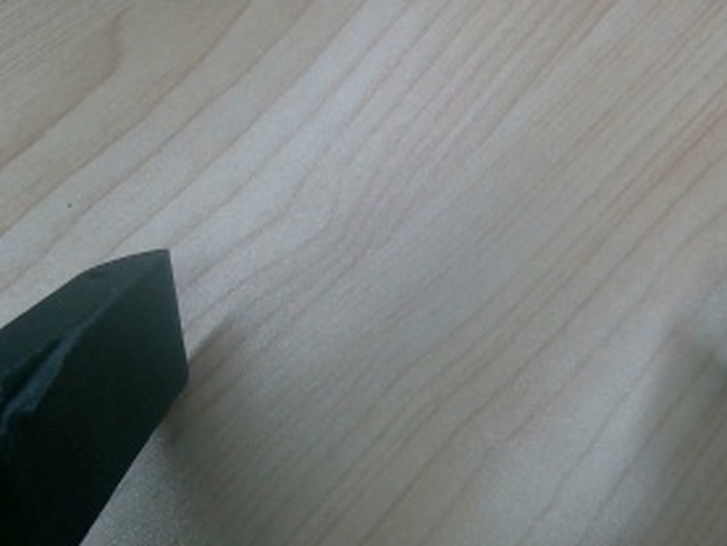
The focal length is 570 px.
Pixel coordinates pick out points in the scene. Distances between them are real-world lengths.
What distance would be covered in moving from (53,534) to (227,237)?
2.79 inches

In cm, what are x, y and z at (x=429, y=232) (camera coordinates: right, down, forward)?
(1.5, -0.9, 12.4)

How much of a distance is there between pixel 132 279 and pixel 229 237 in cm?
4.7

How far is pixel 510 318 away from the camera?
0.383ft

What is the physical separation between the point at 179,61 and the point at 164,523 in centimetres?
10.3

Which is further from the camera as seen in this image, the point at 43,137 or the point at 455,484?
the point at 43,137

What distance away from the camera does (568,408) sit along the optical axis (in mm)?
110

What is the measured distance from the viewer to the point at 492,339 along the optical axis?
115mm

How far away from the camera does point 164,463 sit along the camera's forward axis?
11.1cm

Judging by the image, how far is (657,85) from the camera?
5.27 inches

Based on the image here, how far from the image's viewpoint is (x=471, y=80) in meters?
0.136

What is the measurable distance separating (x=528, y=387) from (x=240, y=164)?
7.9cm

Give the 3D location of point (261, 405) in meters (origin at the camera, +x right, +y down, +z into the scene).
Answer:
(-0.020, 0.026, 0.114)

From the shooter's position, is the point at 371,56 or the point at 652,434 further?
the point at 371,56

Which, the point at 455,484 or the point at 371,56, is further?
the point at 371,56

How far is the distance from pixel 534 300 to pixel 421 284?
0.024 m

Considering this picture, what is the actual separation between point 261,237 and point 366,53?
53mm

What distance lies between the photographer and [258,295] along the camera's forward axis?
0.121 metres

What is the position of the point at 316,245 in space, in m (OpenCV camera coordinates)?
(-0.010, -0.006, 0.124)

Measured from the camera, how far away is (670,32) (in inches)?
5.46

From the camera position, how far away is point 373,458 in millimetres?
109
